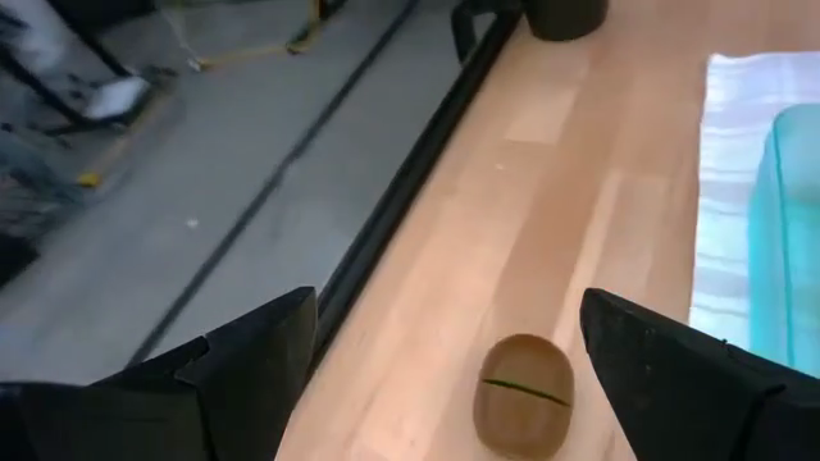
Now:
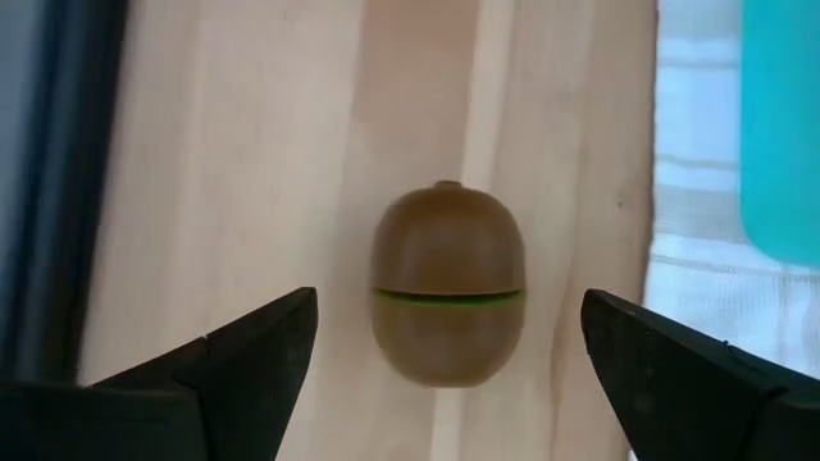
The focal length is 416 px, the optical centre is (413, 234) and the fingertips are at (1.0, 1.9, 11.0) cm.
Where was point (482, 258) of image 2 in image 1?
[545, 373]
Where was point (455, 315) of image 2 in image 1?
[524, 400]
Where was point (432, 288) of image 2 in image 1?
[514, 381]
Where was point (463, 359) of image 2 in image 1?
[525, 432]
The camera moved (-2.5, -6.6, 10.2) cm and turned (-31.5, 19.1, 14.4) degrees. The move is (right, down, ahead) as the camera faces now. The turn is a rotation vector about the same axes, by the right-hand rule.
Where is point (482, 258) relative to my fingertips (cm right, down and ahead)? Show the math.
In image 1: (545, 373)
Lens distortion: small
Without the rotation = (545, 373) rotated by (31.5, -19.1, -14.4) degrees = (399, 119)
Shift in y = 119 − 258 = -139 px
Pixels from centre = 119 − 234 = -115 px
Depth = (focal length × move down − pixels from centre × move ahead) / shift = (416 × (-6.6) − (-115) × 10.2) / (-139) = (-2745.6 − (-1173)) / (-139) = -1572.6 / (-139) = 11.3 cm
Right of the camera = (x − centre x) × depth / focal length = (482 − 413) × 11.3 / 416 = 1.9 cm
Down from the camera = (y − centre y) × depth / focal length = (258 − 234) × 11.3 / 416 = 0.7 cm
Offset = (right, down, depth) − fingertips = (1.9, 0.7, 11.3) − (1.0, 1.9, 11.0) = (0.9, -1.2, 0.3) cm
If I closed now, would that point be between the fingertips? maybe
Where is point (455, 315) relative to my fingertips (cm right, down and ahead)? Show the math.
In image 1: (524, 400)
Lens distortion: small
Without the rotation = (524, 400) rotated by (31.5, -19.1, -14.4) degrees = (385, 148)
Shift in y = 148 − 315 = -167 px
Pixels from centre = 148 − 234 = -86 px
Depth = (focal length × move down − pixels from centre × move ahead) / shift = (416 × (-6.6) − (-86) × 10.2) / (-167) = (-2745.6 − (-877.2)) / (-167) = -1868.4 / (-167) = 11.2 cm
Right of the camera = (x − centre x) × depth / focal length = (455 − 413) × 11.2 / 416 = 1.1 cm
Down from the camera = (y − centre y) × depth / focal length = (315 − 234) × 11.2 / 416 = 2.2 cm
Offset = (right, down, depth) − fingertips = (1.1, 2.2, 11.2) − (1.0, 1.9, 11.0) = (0.1, 0.3, 0.2) cm
If I closed now, would that point be between the fingertips? yes
